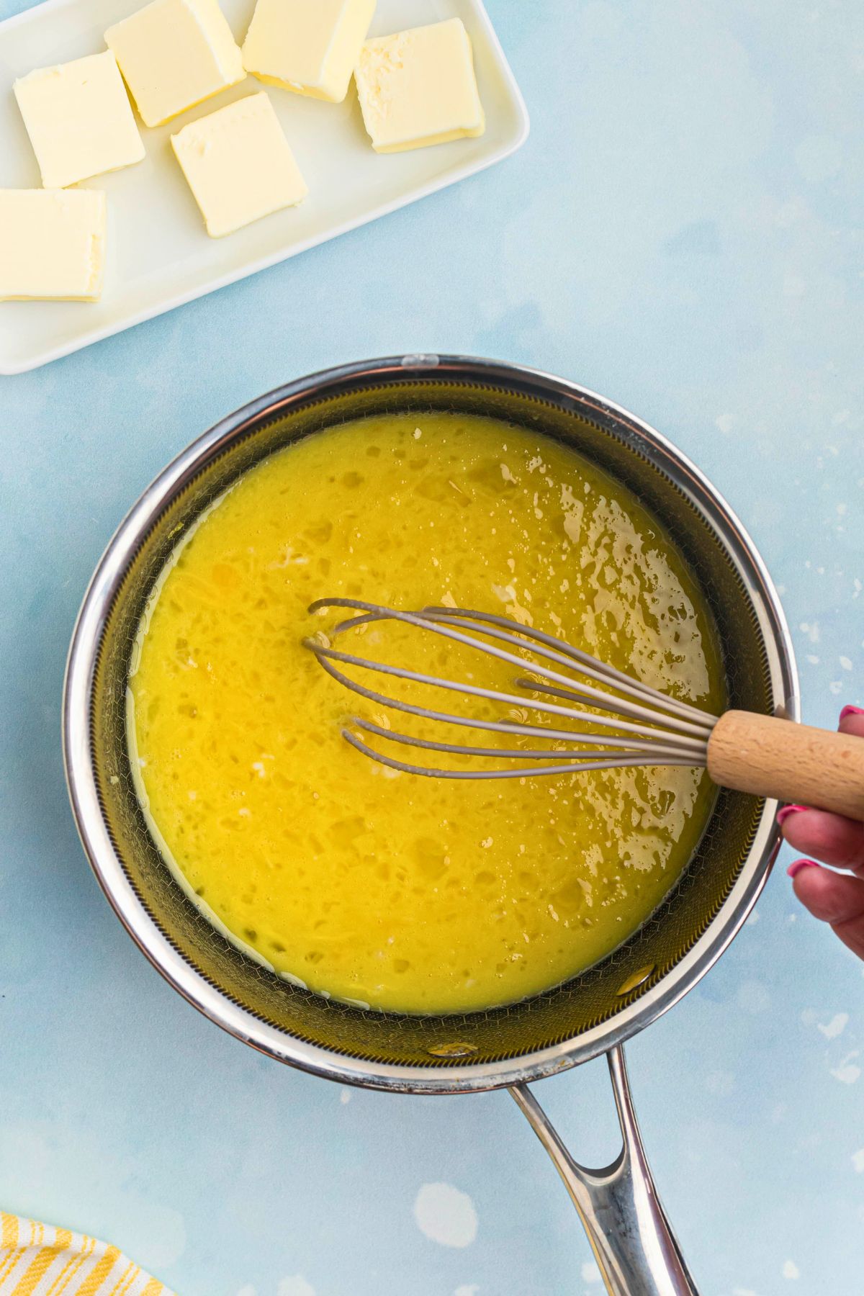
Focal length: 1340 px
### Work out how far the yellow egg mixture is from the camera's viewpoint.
The depth is 39.1 cm.

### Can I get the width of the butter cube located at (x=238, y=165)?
3.5 cm or so.

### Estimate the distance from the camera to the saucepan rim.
The camera is 37.0 cm from the saucepan rim.

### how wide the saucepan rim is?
19.8 cm or so.

